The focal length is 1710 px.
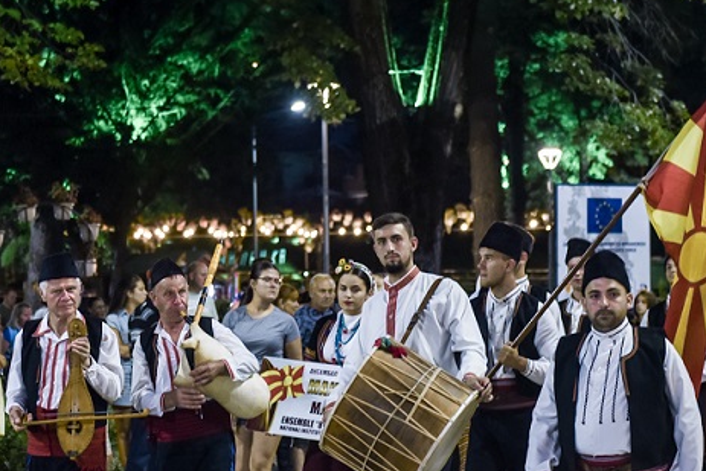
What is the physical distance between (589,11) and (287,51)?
426 cm

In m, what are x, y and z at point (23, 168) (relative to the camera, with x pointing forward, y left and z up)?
(33.80, 6.53, 1.33)

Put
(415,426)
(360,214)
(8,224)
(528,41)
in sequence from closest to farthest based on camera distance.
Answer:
(415,426)
(528,41)
(8,224)
(360,214)

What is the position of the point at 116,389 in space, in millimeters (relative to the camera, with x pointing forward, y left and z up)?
(8739, 1214, -791)

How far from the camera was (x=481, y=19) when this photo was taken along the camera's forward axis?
86.8 feet

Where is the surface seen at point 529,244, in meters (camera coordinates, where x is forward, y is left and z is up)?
(9.97, -1.03, -0.05)

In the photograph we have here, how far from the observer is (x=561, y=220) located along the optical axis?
14.6 m

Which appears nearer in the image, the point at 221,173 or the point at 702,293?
the point at 702,293

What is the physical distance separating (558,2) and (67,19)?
10.7 meters

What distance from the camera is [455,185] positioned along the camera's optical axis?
52293 millimetres

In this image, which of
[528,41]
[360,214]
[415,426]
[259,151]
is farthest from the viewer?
[360,214]

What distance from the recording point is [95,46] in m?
20.2

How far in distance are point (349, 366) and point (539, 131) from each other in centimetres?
2971

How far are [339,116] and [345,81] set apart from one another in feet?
10.5

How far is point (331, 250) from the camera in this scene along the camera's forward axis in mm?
64810

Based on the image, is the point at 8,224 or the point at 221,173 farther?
the point at 221,173

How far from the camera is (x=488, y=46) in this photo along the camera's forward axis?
2712 centimetres

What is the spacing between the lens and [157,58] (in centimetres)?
3151

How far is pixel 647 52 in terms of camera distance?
30341 millimetres

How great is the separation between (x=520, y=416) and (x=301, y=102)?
2724 cm

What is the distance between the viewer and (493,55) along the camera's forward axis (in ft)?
89.9

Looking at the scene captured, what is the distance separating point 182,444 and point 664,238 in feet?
8.85

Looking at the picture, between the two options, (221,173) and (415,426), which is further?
(221,173)
